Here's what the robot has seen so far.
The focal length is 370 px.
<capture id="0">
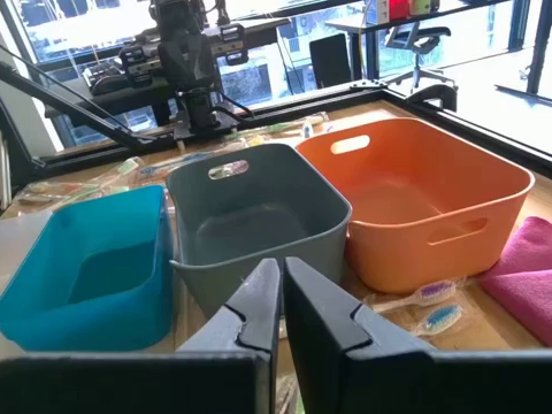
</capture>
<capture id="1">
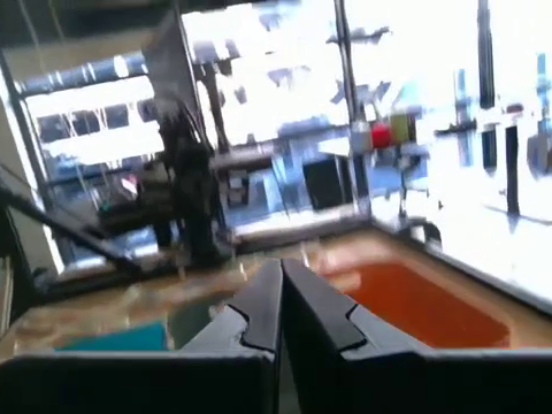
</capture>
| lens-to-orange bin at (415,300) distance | 426 millimetres |
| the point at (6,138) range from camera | 2777 millimetres |
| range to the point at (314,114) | 3663 millimetres |
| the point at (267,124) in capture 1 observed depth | 3610 millimetres |
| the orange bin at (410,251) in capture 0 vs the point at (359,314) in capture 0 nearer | The point at (359,314) in capture 0 |
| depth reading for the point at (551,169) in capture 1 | 4000 millimetres |
